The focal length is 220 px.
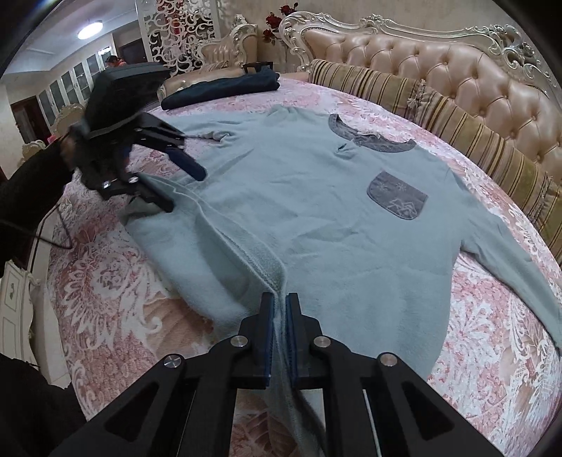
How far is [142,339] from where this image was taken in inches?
6.03

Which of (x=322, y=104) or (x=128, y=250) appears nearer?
(x=128, y=250)

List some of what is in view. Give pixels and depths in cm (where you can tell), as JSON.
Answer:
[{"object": "pale blue sweater", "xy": [316, 225], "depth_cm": 20.7}, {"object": "bed", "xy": [105, 281], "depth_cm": 19.0}, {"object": "headboard", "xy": [438, 70]}, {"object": "dark garment", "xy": [221, 91], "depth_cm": 49.1}]

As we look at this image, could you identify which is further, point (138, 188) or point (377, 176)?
point (377, 176)

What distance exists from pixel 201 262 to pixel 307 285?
88 millimetres

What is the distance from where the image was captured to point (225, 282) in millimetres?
153

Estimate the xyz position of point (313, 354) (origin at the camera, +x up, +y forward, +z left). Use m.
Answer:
(-0.042, 0.073, -0.013)

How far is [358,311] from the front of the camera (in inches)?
6.08

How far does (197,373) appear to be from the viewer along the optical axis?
0.202 feet

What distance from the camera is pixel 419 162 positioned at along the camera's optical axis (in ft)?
0.85

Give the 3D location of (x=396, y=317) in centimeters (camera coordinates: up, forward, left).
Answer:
(-5.9, 14.7, -9.5)

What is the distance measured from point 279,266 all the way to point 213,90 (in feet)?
1.95

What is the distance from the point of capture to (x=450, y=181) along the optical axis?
0.24m

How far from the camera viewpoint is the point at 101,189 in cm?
13.5

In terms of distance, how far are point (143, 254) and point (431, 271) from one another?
11.59 inches

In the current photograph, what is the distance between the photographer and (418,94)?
485mm

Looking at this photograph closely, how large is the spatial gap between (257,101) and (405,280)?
0.51 m

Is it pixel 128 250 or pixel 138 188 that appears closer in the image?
pixel 138 188
